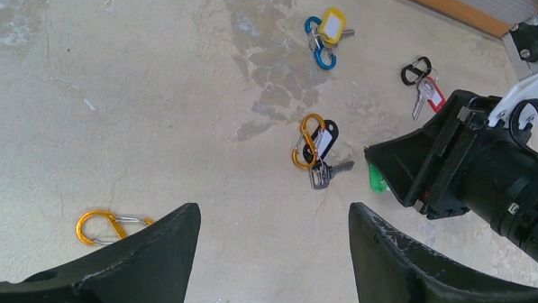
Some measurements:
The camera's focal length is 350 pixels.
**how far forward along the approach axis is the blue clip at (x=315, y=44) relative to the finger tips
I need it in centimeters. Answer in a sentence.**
Along the gripper's pointing direction, the blue clip at (x=315, y=44) lies ahead of the fingertips by 21.2 centimeters.

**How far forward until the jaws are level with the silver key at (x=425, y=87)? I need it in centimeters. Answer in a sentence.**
Along the gripper's pointing direction, the silver key at (x=425, y=87) lies ahead of the fingertips by 24.4 centimeters.

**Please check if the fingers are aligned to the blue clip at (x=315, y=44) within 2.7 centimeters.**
no

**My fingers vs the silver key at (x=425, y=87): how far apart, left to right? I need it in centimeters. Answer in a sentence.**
In the left-right direction, the silver key at (x=425, y=87) is displaced from the claw by 16.3 centimeters right.

